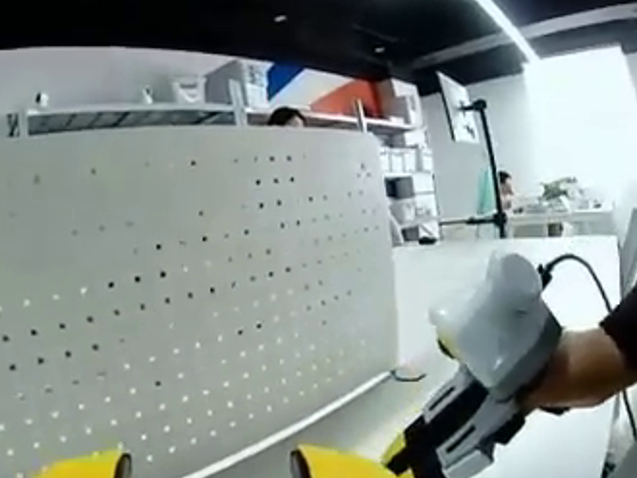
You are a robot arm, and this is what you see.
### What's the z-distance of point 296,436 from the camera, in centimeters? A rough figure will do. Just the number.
46

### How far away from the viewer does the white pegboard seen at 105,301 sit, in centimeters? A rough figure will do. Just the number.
31

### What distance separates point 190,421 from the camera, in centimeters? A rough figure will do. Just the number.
37

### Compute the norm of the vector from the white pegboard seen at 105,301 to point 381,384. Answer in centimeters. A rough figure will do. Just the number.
42

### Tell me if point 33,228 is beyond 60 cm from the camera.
No

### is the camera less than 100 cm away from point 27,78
No

